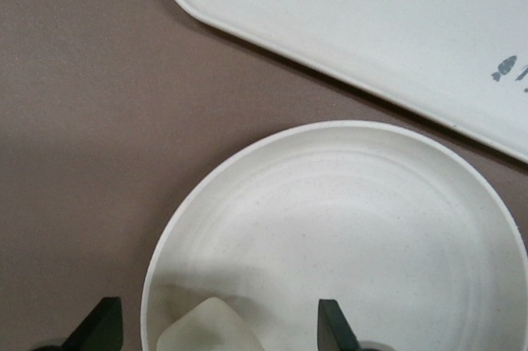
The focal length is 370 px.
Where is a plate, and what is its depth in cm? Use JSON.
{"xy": [361, 214], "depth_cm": 20.1}
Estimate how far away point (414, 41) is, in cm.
19.7
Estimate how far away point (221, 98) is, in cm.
19.5
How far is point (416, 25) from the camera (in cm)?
19.6
